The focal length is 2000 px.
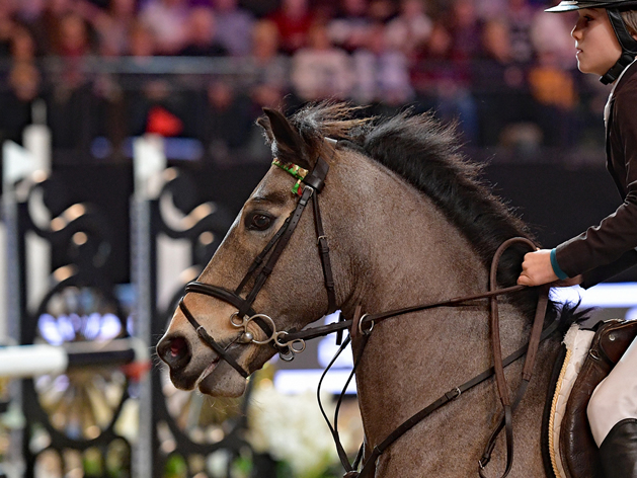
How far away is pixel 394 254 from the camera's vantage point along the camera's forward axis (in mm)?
4797

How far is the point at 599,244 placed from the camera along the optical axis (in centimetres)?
438

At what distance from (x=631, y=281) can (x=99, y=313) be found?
6.77m

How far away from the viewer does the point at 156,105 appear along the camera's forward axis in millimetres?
15576

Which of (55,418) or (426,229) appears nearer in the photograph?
(426,229)

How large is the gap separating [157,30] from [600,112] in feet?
13.8

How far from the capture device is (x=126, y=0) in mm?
18232

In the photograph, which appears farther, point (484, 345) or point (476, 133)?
point (476, 133)

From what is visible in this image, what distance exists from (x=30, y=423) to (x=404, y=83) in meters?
8.40

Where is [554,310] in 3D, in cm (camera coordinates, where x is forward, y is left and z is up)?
(492, -58, -18)

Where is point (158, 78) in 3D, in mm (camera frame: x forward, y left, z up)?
(15631, 1248, 1252)

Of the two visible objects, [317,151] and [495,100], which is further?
[495,100]

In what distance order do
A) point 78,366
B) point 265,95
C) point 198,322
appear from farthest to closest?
point 265,95
point 78,366
point 198,322

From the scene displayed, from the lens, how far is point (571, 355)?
4716 mm

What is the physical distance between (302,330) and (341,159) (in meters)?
0.45

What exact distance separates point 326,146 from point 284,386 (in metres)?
9.18

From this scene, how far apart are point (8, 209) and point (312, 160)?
434 centimetres

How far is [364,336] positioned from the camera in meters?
4.76

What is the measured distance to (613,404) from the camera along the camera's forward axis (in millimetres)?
4364

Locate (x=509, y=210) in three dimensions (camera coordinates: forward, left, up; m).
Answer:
(5.20, -0.50, 0.07)

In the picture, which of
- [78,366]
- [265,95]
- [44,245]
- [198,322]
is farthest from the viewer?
[265,95]

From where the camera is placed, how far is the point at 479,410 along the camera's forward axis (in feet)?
15.2

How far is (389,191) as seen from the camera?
486 cm
